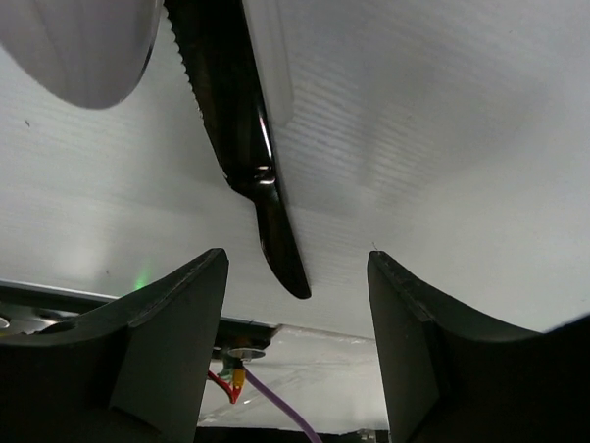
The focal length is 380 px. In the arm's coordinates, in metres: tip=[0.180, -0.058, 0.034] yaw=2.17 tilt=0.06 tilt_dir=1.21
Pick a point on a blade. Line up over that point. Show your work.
Blade: pixel (203, 2)
Where the gripper would land: (295, 213)
Gap right in the image: about -0.020 m
Gap up in the image: about 0.088 m
Image right, in the arm's axes = (cos(yaw), sin(yaw)) = (cos(2.17), sin(2.17)) = (-0.564, 0.826)
Image up, in the arm's axes = (-sin(yaw), cos(yaw)) = (-0.826, -0.564)
Move = gap right * image right + gap up * image up = -0.020 * (-0.564, 0.826) + 0.088 * (-0.826, -0.564) = (-0.061, -0.066) m
New position = tip + move = (0.180, -0.058) + (-0.061, -0.066) = (0.119, -0.124) m
Length of the move = sqrt((-0.061)^2 + (-0.066)^2) = 0.090 m
Lined up before moving (within 0.02 m)? 0.090 >= 0.02, so no
